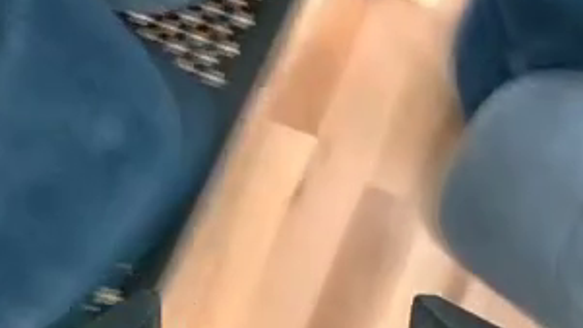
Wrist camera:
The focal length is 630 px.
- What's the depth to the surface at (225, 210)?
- Roughly 44.0 cm from the viewpoint.
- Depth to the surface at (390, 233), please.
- The depth is 43.2 cm.
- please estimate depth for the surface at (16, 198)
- The surface at (16, 198) sits about 22.7 cm away.
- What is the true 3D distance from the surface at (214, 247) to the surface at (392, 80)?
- Straight line: 17.3 cm.
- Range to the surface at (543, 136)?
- Somewhere near 38.4 cm.
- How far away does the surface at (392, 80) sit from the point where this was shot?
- Estimated at 46.3 cm.
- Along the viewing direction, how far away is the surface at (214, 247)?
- The camera is 43.3 cm from the surface at (214, 247).
